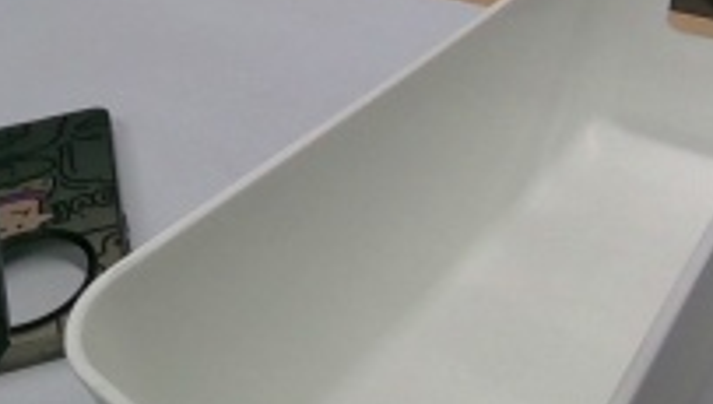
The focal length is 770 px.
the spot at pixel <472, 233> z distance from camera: 0.292m.
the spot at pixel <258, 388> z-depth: 0.215m.
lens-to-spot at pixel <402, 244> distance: 0.254m.
